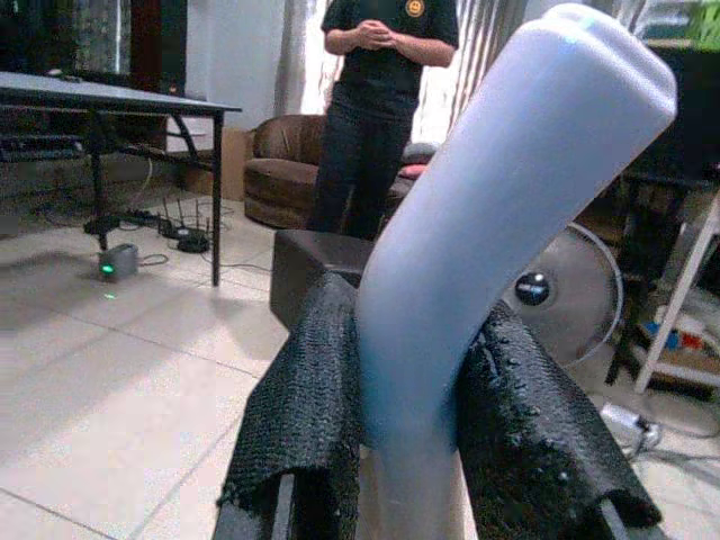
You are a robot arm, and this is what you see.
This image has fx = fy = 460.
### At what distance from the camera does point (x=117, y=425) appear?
900 millimeters

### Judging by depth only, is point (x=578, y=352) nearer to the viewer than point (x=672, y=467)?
nope

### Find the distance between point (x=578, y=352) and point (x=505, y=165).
1262 millimeters

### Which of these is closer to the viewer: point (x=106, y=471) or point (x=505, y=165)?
point (x=505, y=165)

